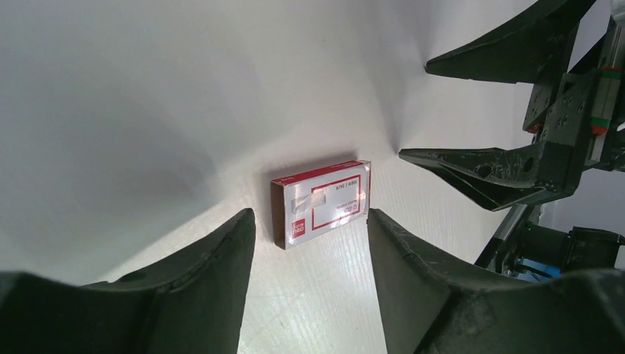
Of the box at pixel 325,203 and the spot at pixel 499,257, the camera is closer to the box at pixel 325,203.
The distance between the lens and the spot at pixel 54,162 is 113 millimetres.
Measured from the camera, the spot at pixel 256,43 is 158 millimetres away.
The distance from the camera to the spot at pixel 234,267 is 109 millimetres.
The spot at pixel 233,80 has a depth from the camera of 153 millimetres.
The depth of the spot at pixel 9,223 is 108 millimetres.
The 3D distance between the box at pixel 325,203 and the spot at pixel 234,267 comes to 94 millimetres.
